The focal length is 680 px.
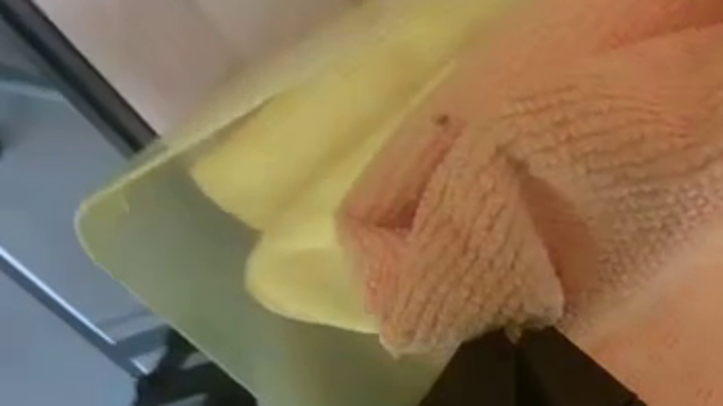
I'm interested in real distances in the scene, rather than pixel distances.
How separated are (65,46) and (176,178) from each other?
0.220 feet

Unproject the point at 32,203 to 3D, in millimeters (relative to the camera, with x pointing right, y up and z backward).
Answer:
(-711, -2, -1550)

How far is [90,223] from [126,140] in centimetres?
7.5

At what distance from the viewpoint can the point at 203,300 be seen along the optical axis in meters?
0.23

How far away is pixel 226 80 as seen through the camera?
0.784 feet

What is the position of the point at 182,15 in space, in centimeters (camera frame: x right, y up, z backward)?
(-5.7, 6.0, -22.8)

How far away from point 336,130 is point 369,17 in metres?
0.04

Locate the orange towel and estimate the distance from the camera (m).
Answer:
(476, 273), 0.100 m

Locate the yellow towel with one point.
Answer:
(309, 259)

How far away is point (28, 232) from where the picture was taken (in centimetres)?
161.9

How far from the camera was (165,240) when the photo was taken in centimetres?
22.1

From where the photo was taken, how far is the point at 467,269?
0.329ft

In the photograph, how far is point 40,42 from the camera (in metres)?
0.25

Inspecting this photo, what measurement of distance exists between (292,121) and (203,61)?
1.84 inches

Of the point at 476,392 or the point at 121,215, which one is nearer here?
the point at 476,392

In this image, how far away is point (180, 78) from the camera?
24.3 cm

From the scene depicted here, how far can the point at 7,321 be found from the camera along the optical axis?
1.86 meters

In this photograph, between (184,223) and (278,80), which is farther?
(184,223)

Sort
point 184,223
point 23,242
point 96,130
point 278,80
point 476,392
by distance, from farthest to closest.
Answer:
1. point 23,242
2. point 96,130
3. point 184,223
4. point 278,80
5. point 476,392
